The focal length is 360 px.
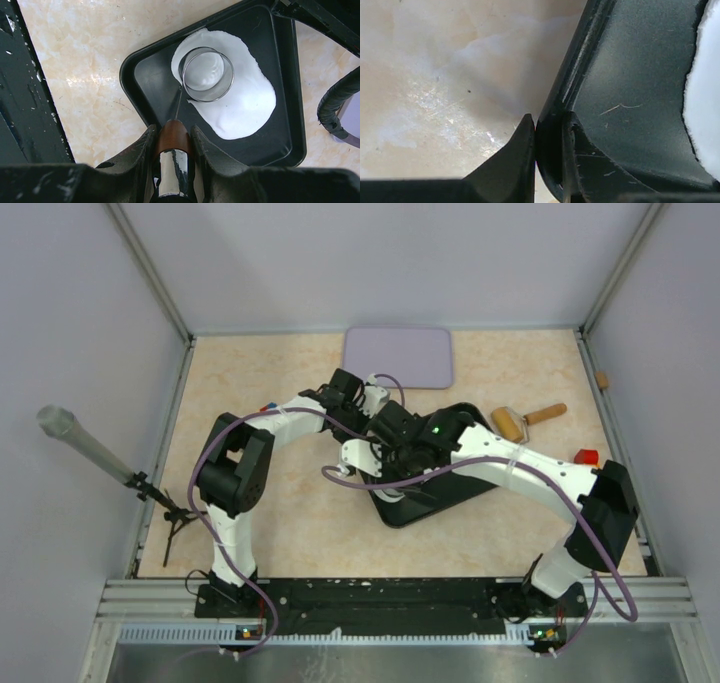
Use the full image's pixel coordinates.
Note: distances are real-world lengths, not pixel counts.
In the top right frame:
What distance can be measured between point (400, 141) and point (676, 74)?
12.1 centimetres

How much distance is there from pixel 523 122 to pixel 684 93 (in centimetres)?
7.2

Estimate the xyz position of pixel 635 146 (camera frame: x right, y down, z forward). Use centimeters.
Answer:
(4.4, 2.0, 16.6)

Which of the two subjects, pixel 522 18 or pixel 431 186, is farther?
pixel 522 18

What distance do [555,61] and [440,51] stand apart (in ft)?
0.15

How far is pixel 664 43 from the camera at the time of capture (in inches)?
5.77

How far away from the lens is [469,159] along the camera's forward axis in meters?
0.16

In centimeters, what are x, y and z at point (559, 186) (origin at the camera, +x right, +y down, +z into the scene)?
(0.9, 3.7, 16.3)

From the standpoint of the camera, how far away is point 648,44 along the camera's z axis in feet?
0.48

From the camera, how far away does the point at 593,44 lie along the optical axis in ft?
0.47

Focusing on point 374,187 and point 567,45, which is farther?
point 567,45

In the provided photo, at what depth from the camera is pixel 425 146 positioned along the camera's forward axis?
157 mm

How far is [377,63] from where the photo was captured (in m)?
0.14

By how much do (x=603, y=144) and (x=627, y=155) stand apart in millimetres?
13

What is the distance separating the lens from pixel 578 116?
157mm

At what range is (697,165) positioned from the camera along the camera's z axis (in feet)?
0.57
